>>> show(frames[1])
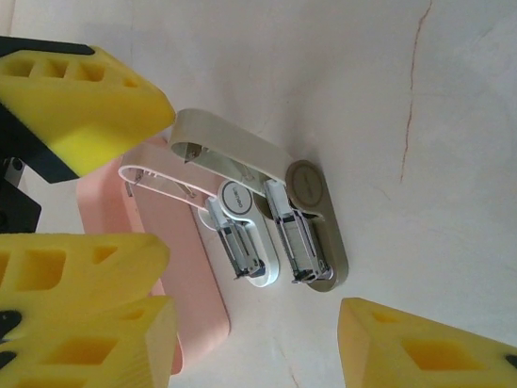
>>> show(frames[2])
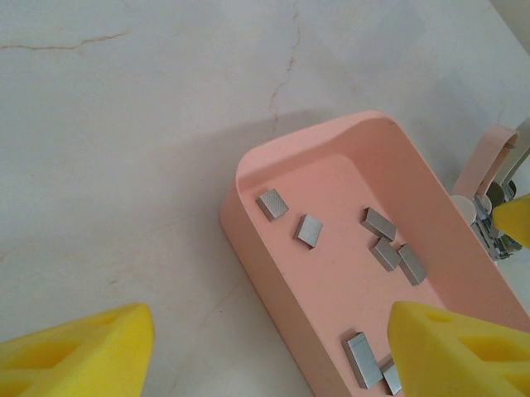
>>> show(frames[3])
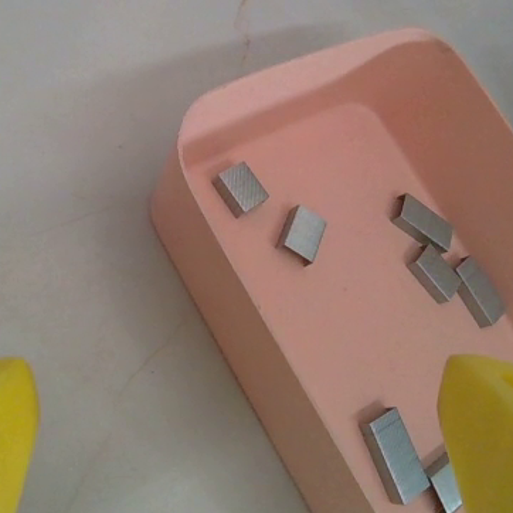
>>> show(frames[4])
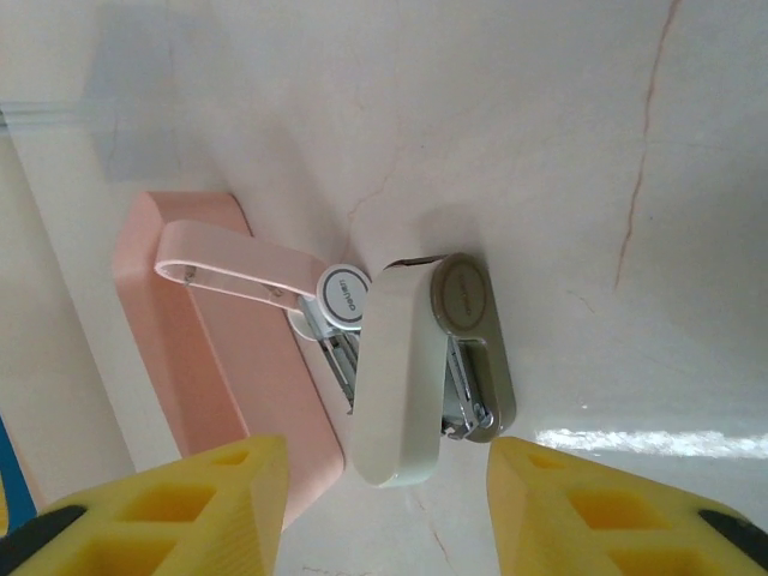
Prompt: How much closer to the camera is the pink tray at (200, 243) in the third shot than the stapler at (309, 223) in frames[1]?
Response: 33 millimetres

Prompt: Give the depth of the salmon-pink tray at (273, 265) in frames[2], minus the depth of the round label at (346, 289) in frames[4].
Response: -45 millimetres

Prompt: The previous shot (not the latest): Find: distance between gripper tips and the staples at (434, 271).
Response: 142 millimetres

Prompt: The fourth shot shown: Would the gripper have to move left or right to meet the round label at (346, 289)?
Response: Left

